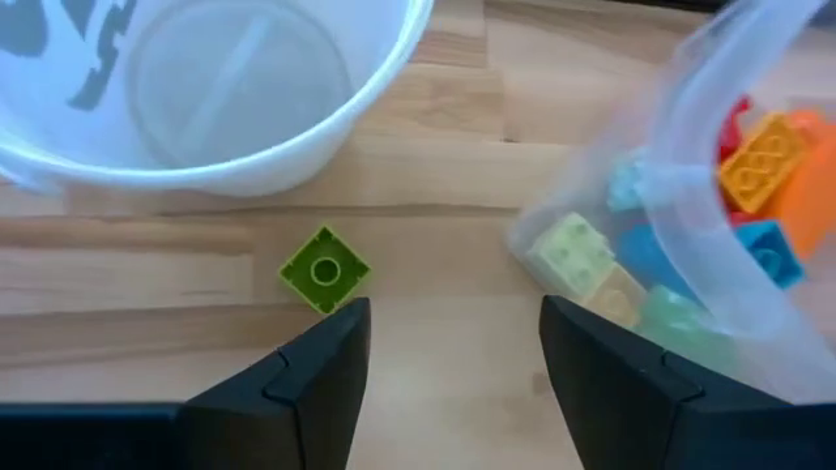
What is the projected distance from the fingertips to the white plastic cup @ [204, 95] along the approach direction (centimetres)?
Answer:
12.8
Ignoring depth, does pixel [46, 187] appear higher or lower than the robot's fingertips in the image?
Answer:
higher
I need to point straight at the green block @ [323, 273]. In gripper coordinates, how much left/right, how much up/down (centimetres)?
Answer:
5.6 left, then 2.7 down
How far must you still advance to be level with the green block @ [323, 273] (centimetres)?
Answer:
8.3
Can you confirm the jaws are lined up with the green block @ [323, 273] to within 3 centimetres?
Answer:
no
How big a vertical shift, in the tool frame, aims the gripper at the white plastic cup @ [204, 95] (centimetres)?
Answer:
5.1 up
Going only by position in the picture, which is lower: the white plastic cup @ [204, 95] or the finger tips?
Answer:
the finger tips
